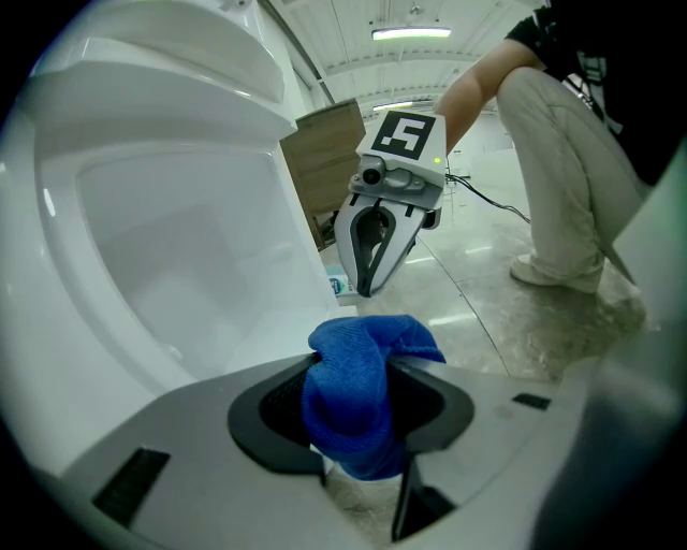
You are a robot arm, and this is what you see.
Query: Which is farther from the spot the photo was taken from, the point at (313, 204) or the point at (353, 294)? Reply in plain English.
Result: Between the point at (353, 294) and the point at (313, 204), the one that lies farther from the camera is the point at (313, 204).
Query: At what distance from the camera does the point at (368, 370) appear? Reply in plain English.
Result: The z-distance from the camera to the point at (368, 370) is 80 millimeters.
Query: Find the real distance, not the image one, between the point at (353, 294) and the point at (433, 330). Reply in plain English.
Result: The segment joining the point at (353, 294) and the point at (433, 330) has a length of 237 millimeters.
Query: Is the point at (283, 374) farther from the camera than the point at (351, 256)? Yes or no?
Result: no
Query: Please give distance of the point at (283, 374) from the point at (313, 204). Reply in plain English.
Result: The distance of the point at (283, 374) from the point at (313, 204) is about 956 millimeters.
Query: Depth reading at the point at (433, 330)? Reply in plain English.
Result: The photo places the point at (433, 330) at a depth of 293 millimeters.
